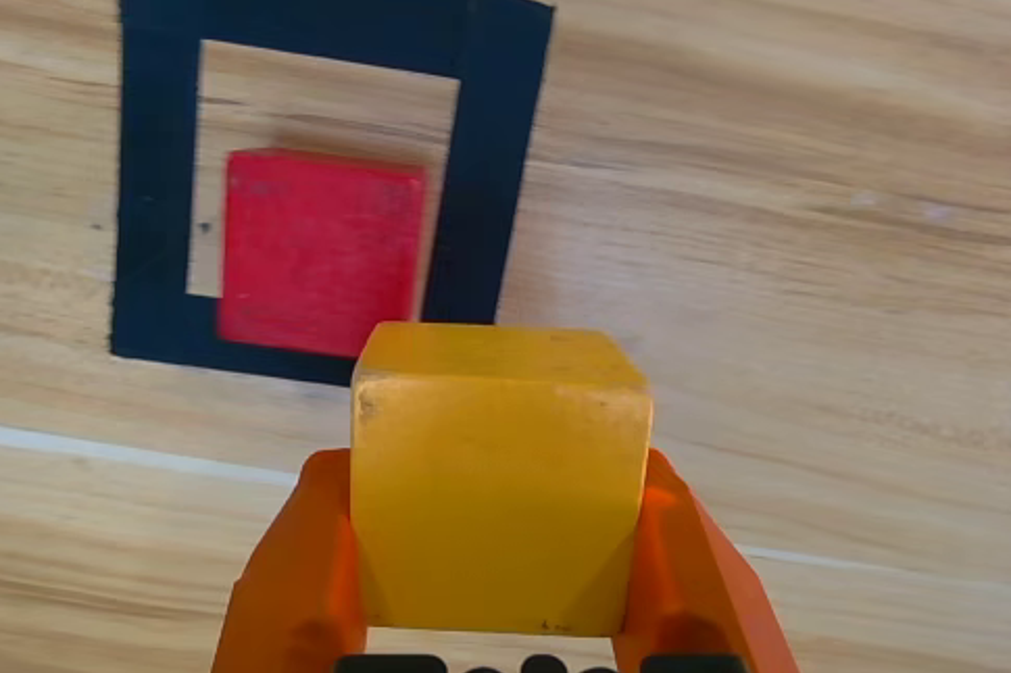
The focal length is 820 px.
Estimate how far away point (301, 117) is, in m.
0.201
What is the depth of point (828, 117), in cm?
19.9
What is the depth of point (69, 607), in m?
0.251
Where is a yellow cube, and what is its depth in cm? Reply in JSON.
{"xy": [499, 436], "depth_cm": 11.8}
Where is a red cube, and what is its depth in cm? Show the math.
Location: (322, 232)
Edges: (223, 244), (416, 264)
Apparent size = √((416 − 223)² + (264 − 244)²) = 194 px
True size ≈ 4.4 cm
Depth = focal length × true size ÷ apparent size = 820 × 4.4 ÷ 194 = 18.6 cm
